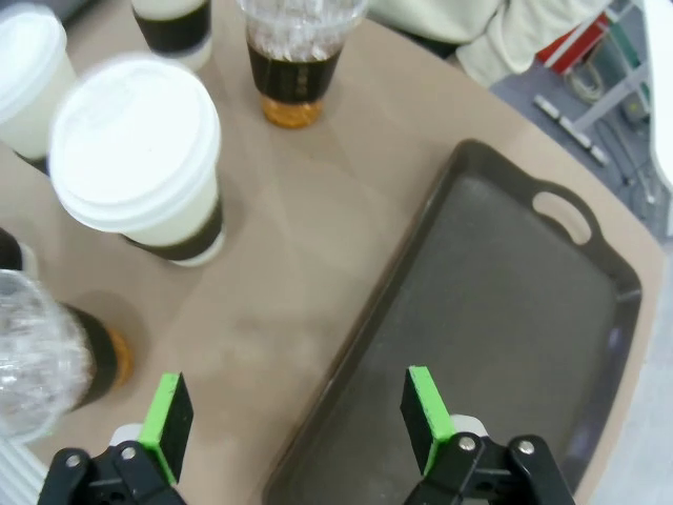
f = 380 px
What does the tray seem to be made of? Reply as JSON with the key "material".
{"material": "plastic"}
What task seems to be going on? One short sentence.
The robot seems to be getting ready to move drinks onto a tray.
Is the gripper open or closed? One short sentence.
The gripper is open.
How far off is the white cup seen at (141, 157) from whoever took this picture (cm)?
14.6 cm
